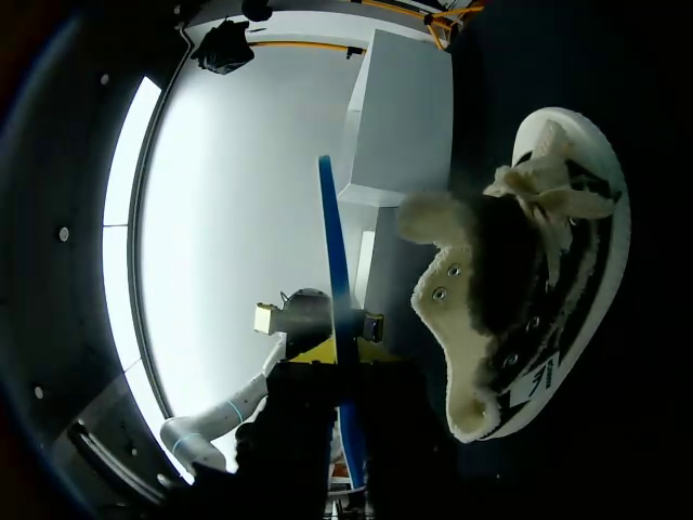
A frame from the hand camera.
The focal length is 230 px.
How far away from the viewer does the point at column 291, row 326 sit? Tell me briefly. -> About 0.26m.
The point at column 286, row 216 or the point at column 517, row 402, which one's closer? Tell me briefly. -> the point at column 517, row 402
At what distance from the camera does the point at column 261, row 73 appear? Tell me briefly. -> 1.21m or so.
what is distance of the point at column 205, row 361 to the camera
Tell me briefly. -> Maybe 1.46m.
